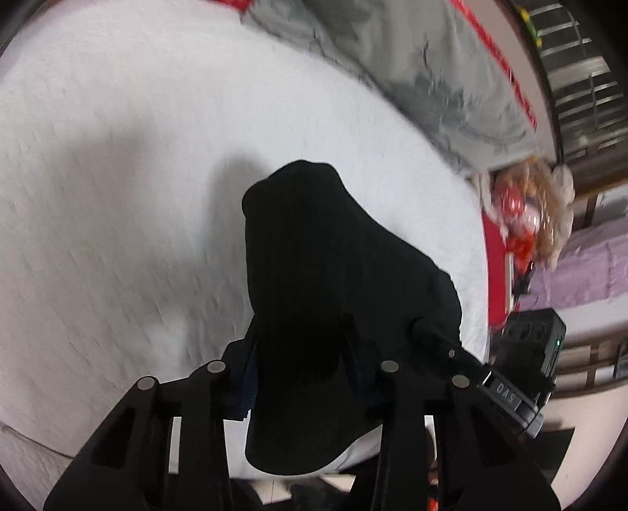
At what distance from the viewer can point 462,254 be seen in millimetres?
396

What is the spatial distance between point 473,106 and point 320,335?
48.6 cm

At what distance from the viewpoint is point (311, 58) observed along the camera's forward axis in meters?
0.26

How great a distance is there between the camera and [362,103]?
0.972ft

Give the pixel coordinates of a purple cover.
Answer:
[589, 267]

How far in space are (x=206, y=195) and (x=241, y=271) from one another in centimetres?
5.7

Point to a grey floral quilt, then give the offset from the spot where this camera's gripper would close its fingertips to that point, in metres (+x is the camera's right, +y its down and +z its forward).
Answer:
(412, 70), offset (0.178, -0.341, 0.151)

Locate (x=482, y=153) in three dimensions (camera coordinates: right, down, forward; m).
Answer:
(0.408, -0.236, 0.405)

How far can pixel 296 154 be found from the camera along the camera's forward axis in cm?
20.1

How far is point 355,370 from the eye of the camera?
0.08m

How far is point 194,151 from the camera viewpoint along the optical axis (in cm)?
14.9

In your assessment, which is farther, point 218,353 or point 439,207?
point 439,207

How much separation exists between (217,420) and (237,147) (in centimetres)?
17.6

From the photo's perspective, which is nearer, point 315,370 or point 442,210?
point 315,370

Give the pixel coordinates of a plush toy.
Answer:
(532, 203)

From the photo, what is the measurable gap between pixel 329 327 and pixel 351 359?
26mm

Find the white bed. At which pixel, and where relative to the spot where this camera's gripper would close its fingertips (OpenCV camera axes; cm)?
(117, 157), offset (-12.4, -10.1, -1.6)

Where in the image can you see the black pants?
[325,283]

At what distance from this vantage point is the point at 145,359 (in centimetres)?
11.0

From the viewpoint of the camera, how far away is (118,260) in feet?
0.36

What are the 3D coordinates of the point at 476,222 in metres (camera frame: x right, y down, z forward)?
(0.448, -0.090, 0.513)

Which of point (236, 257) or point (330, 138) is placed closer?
point (236, 257)
